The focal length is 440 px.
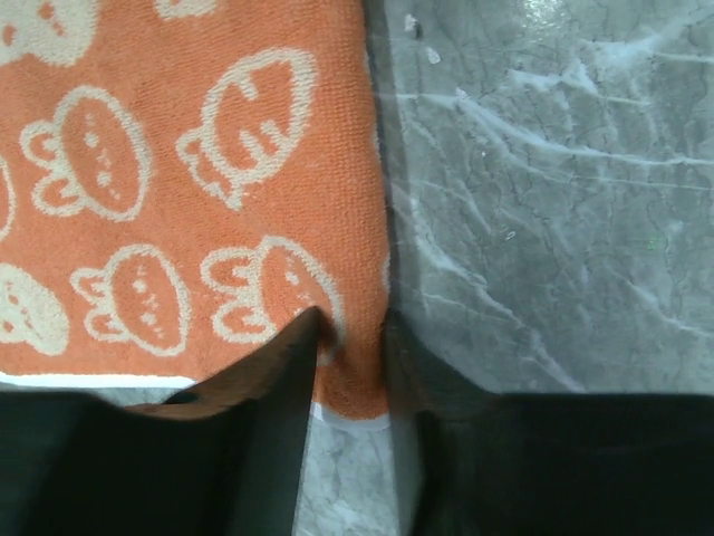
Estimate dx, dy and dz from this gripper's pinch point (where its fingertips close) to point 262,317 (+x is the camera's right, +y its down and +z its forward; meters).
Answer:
(-0.032, 0.001, 0.012)

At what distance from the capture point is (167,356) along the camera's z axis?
0.618 feet

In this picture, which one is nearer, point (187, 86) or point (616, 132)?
point (616, 132)

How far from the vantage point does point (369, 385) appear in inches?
5.57

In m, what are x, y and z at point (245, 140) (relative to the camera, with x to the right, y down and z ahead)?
(-0.037, -0.039, 0.135)

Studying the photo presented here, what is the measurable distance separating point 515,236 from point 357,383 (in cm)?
6.7

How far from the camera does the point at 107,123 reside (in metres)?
0.16

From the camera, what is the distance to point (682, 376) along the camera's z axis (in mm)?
128

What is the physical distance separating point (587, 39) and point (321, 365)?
119mm

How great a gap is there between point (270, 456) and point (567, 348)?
10.1 centimetres

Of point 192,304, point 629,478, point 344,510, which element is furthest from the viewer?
point 344,510

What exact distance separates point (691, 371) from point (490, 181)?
8.0 centimetres

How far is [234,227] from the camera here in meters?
0.15

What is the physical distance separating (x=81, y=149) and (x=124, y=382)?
107 millimetres

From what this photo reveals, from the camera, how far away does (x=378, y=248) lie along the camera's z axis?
0.13 m

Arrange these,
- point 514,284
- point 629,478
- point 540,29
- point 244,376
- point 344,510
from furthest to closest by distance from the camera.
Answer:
point 344,510, point 514,284, point 540,29, point 244,376, point 629,478

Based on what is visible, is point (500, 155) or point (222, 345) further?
point (222, 345)

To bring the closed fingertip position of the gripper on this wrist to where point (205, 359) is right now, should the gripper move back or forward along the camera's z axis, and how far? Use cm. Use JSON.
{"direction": "forward", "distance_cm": 3.0}

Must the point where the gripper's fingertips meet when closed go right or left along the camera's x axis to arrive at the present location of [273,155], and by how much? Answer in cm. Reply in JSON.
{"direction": "left", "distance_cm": 2.2}

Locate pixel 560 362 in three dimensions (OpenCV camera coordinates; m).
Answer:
(0.062, 0.031, 0.139)

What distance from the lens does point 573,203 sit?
0.12m

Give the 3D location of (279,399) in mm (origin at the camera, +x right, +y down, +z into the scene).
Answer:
(-16, 25, 82)

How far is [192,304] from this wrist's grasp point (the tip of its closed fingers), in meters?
0.07

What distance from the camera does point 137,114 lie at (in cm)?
15.1

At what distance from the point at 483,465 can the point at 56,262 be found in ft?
0.71

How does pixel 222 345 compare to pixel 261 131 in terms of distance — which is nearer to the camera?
pixel 261 131

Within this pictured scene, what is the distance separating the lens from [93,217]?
6.96 inches
